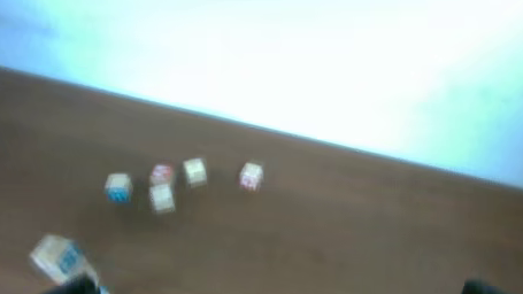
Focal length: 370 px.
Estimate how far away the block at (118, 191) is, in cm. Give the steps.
True size ≈ 4.9 cm
Edges: (118, 173), (118, 202)
Apparent size = 202 - 173 = 29 px
Depth = focal length × true size / apparent size = 370 × 4.9 / 29 = 62.5 cm
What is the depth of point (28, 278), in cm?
53.1
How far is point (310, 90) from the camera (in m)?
0.704
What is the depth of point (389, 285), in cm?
56.8
